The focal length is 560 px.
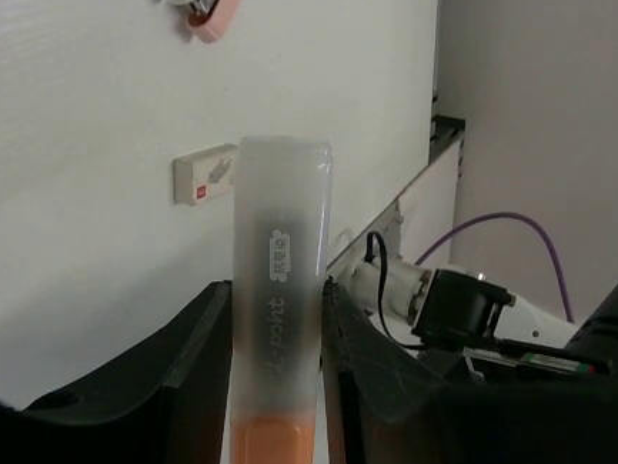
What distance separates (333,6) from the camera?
475 millimetres

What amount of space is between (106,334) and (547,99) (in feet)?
2.107

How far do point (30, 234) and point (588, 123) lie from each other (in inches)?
27.28

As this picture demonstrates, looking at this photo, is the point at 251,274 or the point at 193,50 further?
the point at 193,50

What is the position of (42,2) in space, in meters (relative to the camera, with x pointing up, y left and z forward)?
(0.111, 0.129, 0.264)

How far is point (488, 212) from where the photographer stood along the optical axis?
2.899 ft

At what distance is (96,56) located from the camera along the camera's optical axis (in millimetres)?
296

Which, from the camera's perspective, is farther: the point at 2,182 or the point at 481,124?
the point at 481,124

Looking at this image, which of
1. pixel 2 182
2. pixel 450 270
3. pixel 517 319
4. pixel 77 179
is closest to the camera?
pixel 2 182

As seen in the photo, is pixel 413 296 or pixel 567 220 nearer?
pixel 413 296

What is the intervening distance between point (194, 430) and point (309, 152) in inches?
2.72

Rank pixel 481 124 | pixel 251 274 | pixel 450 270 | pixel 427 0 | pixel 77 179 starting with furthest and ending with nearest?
pixel 481 124
pixel 427 0
pixel 450 270
pixel 77 179
pixel 251 274

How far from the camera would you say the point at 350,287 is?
0.617 metres

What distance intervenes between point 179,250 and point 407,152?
39.0 cm

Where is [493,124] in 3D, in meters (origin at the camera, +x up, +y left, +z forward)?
(0.154, -0.265, 0.807)

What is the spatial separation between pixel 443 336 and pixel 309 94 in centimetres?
26.8

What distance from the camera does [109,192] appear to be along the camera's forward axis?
0.328m

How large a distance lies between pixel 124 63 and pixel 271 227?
0.725ft

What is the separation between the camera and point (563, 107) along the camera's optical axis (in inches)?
29.19

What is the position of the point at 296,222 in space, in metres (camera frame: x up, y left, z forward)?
(0.002, 0.003, 0.136)

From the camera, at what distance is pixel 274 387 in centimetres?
14.7

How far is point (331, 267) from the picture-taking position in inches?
23.58

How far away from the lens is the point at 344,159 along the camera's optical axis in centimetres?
56.3
